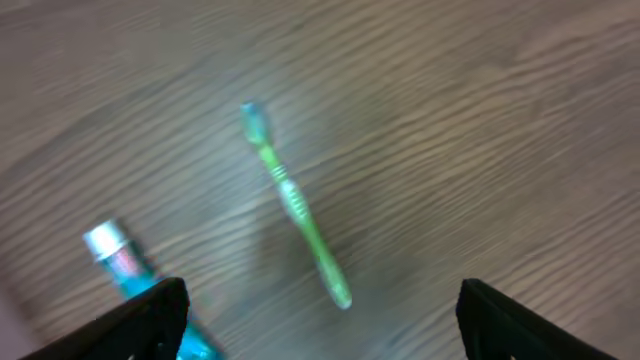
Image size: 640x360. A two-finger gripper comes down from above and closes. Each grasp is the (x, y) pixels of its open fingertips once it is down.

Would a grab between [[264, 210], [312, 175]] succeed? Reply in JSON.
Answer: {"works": true}

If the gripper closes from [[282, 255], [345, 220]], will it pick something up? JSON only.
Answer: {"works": false, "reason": "slips"}

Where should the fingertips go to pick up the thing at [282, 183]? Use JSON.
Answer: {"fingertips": [[268, 194], [301, 174]]}

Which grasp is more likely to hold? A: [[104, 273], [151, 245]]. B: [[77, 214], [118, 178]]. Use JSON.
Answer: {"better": "A", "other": "misses"}

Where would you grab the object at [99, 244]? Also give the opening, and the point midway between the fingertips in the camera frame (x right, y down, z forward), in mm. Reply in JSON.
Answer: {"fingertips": [[102, 269], [148, 240]], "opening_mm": 40, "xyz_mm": [-150, 60, 252]}

